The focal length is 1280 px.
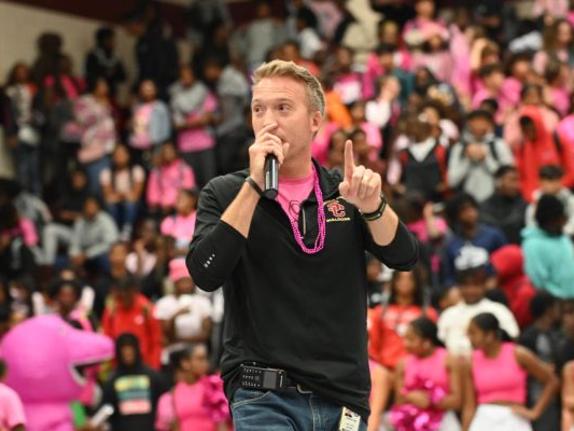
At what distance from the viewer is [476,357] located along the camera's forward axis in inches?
376

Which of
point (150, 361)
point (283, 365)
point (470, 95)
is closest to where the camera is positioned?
point (283, 365)

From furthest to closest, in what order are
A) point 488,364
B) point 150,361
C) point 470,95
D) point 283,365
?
point 470,95
point 150,361
point 488,364
point 283,365

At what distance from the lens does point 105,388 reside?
10.5 meters

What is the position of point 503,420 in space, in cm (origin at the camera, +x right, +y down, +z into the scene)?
(158, 150, 934)

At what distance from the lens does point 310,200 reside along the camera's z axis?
15.0 feet

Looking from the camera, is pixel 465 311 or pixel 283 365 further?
pixel 465 311

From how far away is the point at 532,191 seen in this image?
1324cm

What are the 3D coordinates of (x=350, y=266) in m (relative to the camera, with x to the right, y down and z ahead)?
(0.22, 0.18, 4.50)

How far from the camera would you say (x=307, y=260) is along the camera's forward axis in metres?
4.44

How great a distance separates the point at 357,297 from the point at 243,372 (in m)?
0.49

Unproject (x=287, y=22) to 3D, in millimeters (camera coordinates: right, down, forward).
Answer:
(0, -2863, 18985)

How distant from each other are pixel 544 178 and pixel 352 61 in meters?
5.52

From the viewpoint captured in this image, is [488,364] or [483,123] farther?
[483,123]

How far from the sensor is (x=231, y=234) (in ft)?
13.9

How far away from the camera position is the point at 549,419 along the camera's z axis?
9.45 meters

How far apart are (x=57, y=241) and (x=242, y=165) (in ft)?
8.19

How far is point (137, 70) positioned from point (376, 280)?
29.9 feet

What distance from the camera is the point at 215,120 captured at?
16869mm

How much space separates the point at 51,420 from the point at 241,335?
18.9ft

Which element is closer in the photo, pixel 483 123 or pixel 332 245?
pixel 332 245

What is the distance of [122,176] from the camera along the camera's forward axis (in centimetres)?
1621

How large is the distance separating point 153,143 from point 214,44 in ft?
8.00
